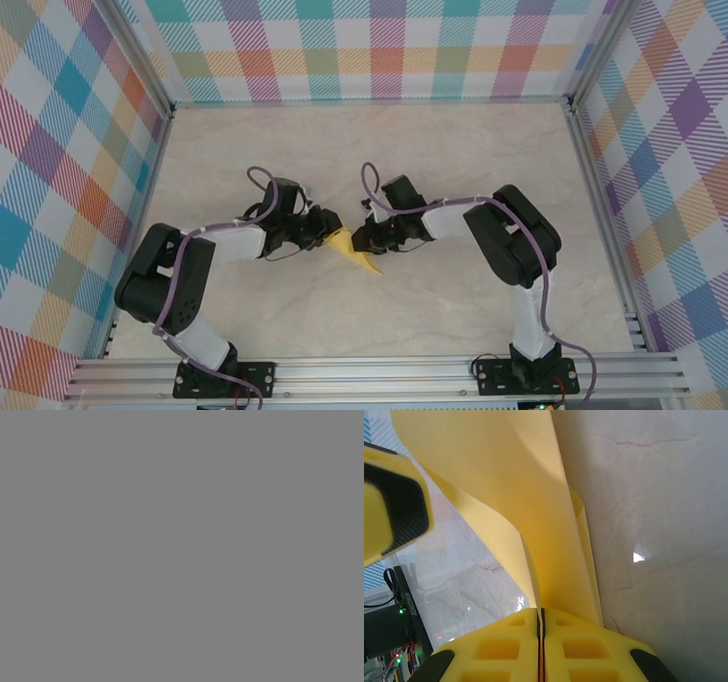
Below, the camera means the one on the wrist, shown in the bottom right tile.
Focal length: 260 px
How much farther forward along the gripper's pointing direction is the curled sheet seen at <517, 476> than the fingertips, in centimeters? 3 cm.
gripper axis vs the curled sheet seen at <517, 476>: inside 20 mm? No.
